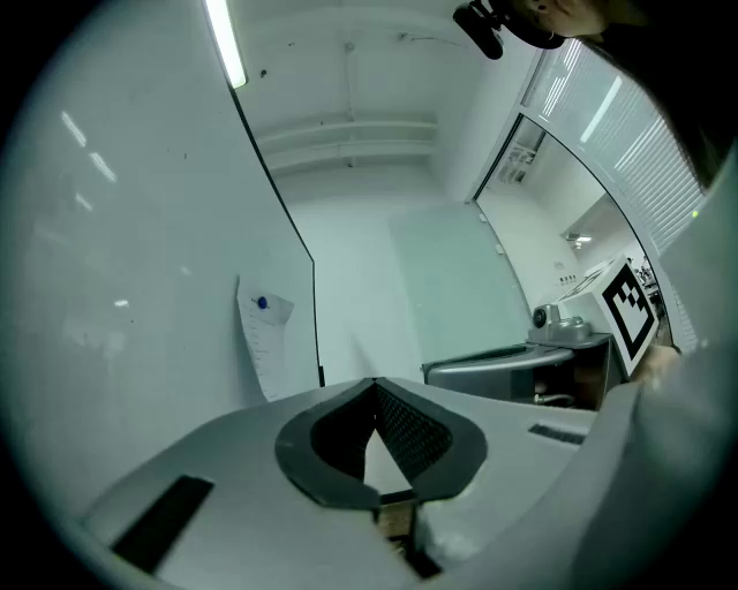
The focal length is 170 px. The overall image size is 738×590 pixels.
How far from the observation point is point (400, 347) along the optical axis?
1.25 meters

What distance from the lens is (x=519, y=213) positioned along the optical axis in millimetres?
1773

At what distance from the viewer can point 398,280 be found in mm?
1433

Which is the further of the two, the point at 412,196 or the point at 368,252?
the point at 412,196

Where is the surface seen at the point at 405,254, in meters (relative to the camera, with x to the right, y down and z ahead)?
(0.304, -0.343, 1.471)

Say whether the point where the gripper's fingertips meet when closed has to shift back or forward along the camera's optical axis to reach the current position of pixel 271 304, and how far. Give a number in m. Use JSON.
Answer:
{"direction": "forward", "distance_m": 0.331}

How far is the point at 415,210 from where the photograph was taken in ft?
5.31

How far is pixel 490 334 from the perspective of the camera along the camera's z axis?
1145 mm

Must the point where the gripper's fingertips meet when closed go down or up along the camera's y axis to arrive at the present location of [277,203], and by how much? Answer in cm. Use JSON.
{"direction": "up", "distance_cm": 36.9}

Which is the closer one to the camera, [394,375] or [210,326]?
[210,326]

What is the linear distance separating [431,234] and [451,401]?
162.4cm

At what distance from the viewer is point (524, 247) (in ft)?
5.10

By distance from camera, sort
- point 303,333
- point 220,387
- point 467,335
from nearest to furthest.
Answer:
point 220,387 < point 303,333 < point 467,335

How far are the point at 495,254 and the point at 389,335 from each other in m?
1.14

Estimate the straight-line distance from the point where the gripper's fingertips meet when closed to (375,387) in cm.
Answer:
1.3

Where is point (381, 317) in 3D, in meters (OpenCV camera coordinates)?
(0.084, 0.186, 1.330)

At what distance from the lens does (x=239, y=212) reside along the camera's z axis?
0.32m

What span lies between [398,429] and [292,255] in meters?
0.69

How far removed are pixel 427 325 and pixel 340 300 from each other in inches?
27.59

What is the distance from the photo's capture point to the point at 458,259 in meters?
1.35

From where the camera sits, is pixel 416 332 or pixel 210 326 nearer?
pixel 210 326

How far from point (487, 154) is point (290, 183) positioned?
220.9 cm

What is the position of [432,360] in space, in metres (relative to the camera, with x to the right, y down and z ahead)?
(0.459, 0.489, 1.186)

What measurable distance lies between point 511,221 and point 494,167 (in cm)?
87.0

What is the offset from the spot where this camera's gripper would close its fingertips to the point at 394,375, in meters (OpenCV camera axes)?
(0.172, 0.543, 1.082)

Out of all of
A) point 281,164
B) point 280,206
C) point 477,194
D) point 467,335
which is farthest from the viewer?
point 281,164

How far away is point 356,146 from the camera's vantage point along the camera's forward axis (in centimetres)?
169.1
